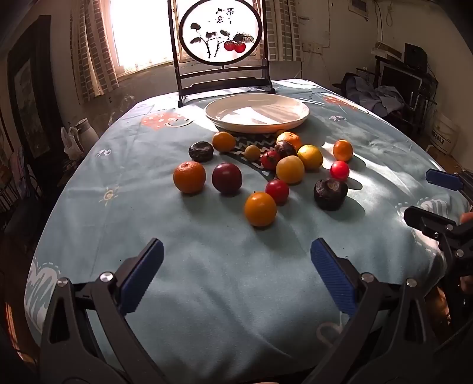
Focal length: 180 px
Operator: To guard the dark red plum against a sideways collision with the white jug, on which side of the dark red plum should a bumper go, left or right?
Robot: left
Operator: Turning the image 90 degrees counterclockwise, in which half would the white jug land, top or bottom?
Robot: bottom
Operator: Lowering the maximum range of a depth filter until one of the white jug or the dark red plum is dropped, which goes first?
Robot: the white jug
